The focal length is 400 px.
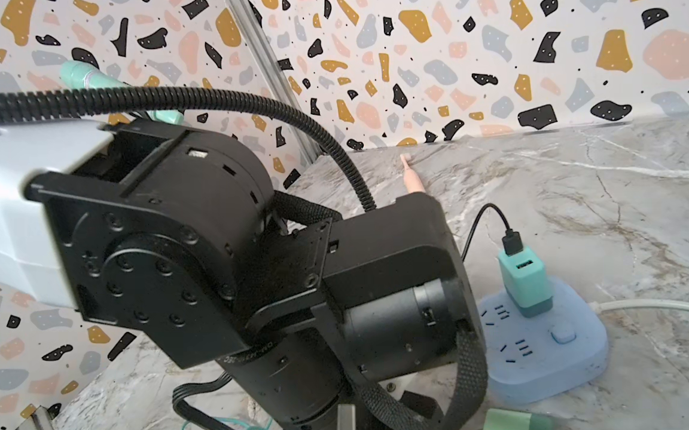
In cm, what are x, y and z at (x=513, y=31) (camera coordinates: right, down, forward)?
(24.4, -24.2, 61.6)

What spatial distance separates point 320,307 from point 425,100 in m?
0.676

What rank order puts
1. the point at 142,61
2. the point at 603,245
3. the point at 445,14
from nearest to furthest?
1. the point at 603,245
2. the point at 445,14
3. the point at 142,61

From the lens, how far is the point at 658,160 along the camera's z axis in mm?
464

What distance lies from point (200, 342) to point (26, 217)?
0.067 metres

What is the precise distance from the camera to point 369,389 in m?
0.174

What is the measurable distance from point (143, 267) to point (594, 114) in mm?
659

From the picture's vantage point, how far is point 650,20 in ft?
1.691

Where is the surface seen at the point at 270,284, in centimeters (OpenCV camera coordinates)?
(-3.0, 2.7, 16.3)

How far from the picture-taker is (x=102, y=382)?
0.613 metres

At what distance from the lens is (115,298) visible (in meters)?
0.138

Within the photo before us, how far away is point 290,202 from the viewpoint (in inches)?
7.64

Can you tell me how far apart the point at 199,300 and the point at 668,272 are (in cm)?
39.3

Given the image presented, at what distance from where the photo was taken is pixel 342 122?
92.3 cm

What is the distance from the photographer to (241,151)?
6.94 inches

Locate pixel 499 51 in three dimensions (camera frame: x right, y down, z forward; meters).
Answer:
(0.234, -0.226, 0.643)

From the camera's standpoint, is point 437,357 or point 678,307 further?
point 678,307

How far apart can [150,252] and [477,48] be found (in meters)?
0.647

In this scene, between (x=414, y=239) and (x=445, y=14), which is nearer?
(x=414, y=239)

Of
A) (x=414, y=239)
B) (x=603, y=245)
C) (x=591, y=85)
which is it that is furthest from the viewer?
(x=591, y=85)

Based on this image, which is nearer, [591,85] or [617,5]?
[617,5]

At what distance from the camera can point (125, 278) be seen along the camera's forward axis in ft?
0.435

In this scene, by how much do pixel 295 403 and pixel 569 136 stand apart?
55.5 cm
